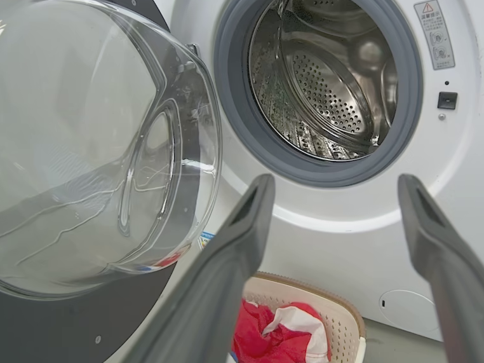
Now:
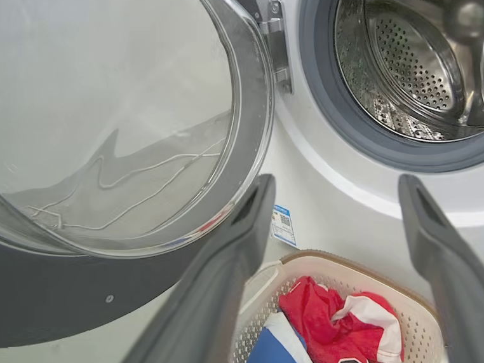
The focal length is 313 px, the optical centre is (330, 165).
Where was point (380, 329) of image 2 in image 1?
[307, 335]
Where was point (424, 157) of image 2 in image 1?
[332, 175]
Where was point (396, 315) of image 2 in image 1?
[321, 319]
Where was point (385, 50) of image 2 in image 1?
[302, 82]
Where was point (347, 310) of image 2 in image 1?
[277, 322]
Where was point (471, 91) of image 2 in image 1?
[378, 116]
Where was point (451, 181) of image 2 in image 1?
[352, 193]
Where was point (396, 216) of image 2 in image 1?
[314, 228]
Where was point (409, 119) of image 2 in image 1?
[328, 143]
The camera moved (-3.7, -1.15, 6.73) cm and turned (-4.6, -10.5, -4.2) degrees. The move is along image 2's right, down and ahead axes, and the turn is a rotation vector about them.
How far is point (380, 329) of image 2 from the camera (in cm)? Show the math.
In image 1: (307, 335)
Lens distortion: small
Corrected for the turn = (307, 335) rotated by (4.6, 10.5, 4.2) degrees = (353, 304)
Shift in x = 353 − 380 = -27 px
Pixels from centre = 353 − 330 = 23 px
Depth = (focal length × move right − pixels from centre × move ahead) / shift = (313 × (-3.7) − 23 × 6.73) / (-27) = (-1158.1 − 154.79) / (-27) = -1312.89 / (-27) = 48.6 cm
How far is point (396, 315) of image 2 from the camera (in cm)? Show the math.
In image 1: (321, 319)
Lens distortion: small
Corrected for the turn = (321, 319) rotated by (4.6, 10.5, 4.2) degrees = (368, 291)
Shift in x = 368 − 396 = -28 px
Pixels from centre = 368 − 330 = 38 px
Depth = (focal length × move right − pixels from centre × move ahead) / shift = (313 × (-3.7) − 38 × 6.73) / (-28) = (-1158.1 − 255.74) / (-28) = -1413.84 / (-28) = 50.5 cm
